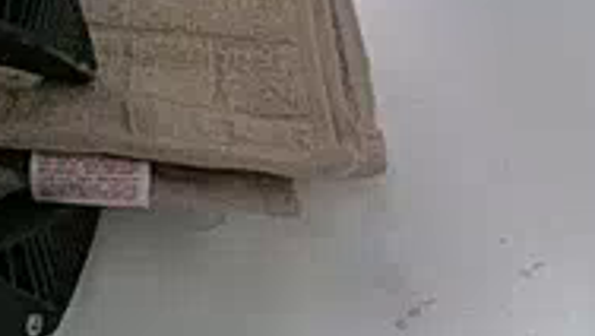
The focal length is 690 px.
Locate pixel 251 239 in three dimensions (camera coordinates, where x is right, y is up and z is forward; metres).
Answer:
(-0.014, -0.021, 0.210)

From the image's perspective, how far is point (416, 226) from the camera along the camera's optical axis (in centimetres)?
22.9

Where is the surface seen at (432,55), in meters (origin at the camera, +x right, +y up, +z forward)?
(0.053, 0.044, 0.266)

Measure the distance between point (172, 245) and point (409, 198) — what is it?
0.267 ft

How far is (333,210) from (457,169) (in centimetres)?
5.2

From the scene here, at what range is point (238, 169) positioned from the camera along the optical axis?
0.690ft

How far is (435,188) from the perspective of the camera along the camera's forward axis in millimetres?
238

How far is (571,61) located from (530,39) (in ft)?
0.068

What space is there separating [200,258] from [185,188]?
0.068 feet

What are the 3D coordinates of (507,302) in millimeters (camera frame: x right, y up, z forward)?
(70, -44, 226)

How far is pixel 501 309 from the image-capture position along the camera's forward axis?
0.224 m

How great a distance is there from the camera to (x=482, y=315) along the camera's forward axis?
0.726ft

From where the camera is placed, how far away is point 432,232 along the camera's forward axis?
0.754 ft

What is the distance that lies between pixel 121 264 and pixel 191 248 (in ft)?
0.066

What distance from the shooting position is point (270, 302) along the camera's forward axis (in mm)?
203

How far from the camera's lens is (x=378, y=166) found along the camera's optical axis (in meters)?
0.230

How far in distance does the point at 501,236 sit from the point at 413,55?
7.6 cm

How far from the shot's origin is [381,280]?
0.216m
